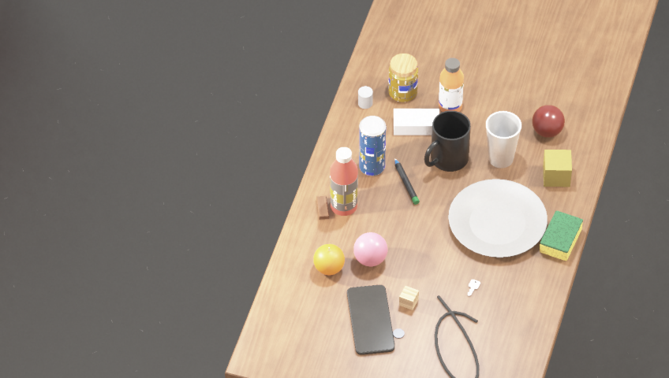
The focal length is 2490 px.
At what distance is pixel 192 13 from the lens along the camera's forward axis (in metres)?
6.570

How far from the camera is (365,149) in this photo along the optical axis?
4.966m

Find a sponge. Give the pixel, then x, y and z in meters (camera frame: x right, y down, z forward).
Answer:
(561, 235), at (0.446, 0.092, 4.895)

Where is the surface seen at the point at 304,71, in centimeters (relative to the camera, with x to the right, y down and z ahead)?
(-7.9, -30.5, 644.4)

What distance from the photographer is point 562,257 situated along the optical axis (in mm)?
4889

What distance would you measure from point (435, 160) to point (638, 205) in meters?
1.275

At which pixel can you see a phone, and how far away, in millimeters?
[371,320], 4800 millimeters

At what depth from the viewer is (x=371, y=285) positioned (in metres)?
4.853

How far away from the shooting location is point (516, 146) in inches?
197.35

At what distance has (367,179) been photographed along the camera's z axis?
5026mm

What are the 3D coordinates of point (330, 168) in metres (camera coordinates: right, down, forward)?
(-0.009, -0.041, 5.044)

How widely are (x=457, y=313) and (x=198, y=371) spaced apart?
1.203 metres

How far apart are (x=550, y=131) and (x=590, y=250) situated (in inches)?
42.48

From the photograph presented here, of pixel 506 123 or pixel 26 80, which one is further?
pixel 26 80

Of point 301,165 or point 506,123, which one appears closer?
point 506,123

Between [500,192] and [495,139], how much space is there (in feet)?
0.359

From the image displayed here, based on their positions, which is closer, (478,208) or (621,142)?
(478,208)

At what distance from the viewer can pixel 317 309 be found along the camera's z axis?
4.826 meters

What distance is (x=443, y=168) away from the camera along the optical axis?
503.3 cm
